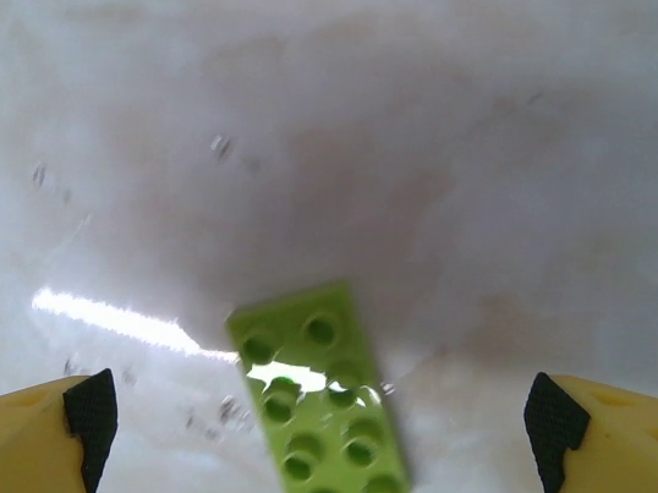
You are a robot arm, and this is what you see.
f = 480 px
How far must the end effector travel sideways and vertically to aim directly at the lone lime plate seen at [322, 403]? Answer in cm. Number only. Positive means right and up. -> (0.1, -2.3)
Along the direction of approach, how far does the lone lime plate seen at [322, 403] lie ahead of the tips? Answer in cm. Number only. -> 2.1
